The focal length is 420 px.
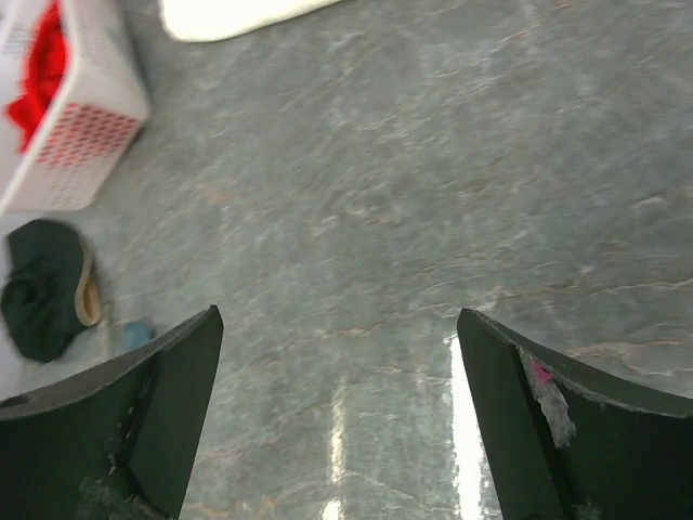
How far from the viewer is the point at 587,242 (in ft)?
0.705

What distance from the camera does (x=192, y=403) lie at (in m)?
0.121

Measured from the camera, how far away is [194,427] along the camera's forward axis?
0.123m

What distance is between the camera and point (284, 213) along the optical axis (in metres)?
0.351

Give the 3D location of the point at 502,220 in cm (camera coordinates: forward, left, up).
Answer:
(24.3, -9.1, 2.3)

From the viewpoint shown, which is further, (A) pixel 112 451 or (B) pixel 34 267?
(B) pixel 34 267

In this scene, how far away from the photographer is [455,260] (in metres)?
0.256

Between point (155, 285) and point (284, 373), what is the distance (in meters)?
0.213

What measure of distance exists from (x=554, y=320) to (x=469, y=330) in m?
0.105

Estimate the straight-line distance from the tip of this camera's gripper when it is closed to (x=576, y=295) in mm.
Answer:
137

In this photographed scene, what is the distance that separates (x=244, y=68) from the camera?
0.419 meters

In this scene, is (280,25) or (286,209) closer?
(286,209)

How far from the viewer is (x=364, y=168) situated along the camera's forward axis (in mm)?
309

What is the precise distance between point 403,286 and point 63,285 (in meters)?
0.511

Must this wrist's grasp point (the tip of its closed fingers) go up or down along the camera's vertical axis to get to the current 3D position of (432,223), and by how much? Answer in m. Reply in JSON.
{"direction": "up", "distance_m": 0.044}

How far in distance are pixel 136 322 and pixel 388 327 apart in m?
0.307

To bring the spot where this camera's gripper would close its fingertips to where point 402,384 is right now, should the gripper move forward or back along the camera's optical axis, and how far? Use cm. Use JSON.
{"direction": "forward", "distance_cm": 11.5}

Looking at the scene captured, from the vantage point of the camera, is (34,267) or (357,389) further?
(34,267)

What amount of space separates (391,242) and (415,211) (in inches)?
1.01

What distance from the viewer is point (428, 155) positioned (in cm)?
27.9

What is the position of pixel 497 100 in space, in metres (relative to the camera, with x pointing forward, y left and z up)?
(0.255, -0.093, 0.098)

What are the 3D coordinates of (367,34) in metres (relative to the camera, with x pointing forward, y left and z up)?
(0.327, -0.018, 0.176)

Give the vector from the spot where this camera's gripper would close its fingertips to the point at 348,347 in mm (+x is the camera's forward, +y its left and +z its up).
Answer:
(144, -4, -39)

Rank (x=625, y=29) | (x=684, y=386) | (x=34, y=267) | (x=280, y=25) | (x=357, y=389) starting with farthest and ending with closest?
(x=34, y=267) → (x=280, y=25) → (x=357, y=389) → (x=625, y=29) → (x=684, y=386)

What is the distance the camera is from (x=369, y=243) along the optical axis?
29.5 centimetres

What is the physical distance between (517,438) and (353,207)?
0.226m

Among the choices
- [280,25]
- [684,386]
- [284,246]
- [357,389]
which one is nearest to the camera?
[684,386]
